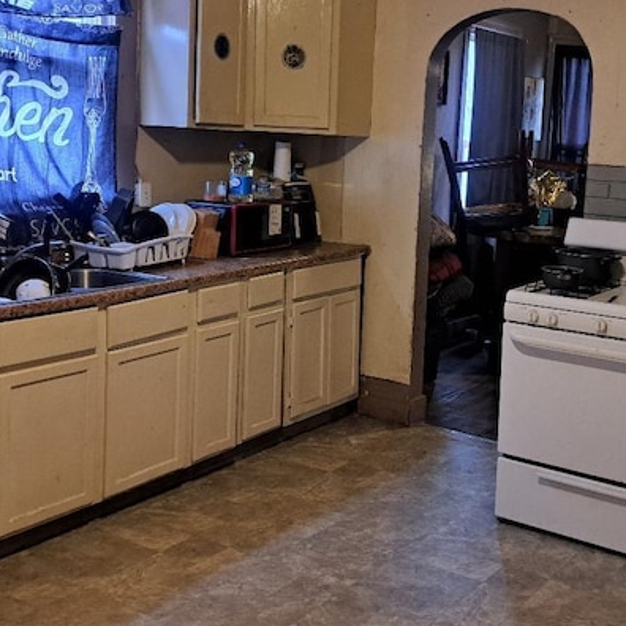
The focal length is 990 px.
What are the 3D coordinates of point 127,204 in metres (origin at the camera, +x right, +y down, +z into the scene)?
(-0.75, -0.44, 4.03)

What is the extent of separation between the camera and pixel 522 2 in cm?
411

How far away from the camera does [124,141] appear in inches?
167

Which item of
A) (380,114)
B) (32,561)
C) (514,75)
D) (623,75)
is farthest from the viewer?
(514,75)

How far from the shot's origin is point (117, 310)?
3.41 m

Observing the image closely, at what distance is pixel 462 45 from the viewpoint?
648cm

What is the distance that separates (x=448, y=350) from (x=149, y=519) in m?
3.00

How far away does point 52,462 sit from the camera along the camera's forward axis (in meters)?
3.28

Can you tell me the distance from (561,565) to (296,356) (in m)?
1.53

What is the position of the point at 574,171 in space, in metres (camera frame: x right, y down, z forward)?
(1.59, -0.86, 5.92)

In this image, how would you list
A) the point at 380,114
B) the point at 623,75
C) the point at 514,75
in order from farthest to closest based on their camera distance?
the point at 514,75 > the point at 380,114 > the point at 623,75

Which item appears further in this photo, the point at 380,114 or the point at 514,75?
the point at 514,75

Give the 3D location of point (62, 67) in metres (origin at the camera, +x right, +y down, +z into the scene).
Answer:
(-0.99, -0.97, 3.92)

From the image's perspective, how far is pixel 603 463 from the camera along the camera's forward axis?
11.0 ft

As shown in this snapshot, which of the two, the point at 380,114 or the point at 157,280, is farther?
the point at 380,114

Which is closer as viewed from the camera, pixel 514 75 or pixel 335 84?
pixel 335 84

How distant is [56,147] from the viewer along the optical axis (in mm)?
3943

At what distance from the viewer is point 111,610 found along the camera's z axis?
2.93 m

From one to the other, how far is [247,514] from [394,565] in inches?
24.7

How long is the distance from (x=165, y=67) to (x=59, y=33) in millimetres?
453

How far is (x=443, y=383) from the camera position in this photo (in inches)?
214

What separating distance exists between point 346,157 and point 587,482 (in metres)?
2.07

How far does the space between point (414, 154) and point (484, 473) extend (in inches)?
58.1
